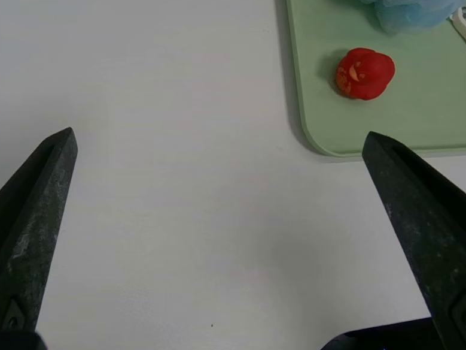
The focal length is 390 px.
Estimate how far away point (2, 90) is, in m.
0.285
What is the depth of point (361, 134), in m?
0.342
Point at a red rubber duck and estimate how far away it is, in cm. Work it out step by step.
Pixel: (366, 66)
Edges: (339, 65), (387, 83)
Apparent size = √((387 − 339)² + (83 − 65)²) = 51 px
Actual size ≈ 4.4 cm
Depth = focal length × actual size ÷ apparent size = 390 × 4.4 ÷ 51 = 33.6 cm
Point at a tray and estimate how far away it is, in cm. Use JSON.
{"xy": [429, 109], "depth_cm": 36.2}
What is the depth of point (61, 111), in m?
0.292
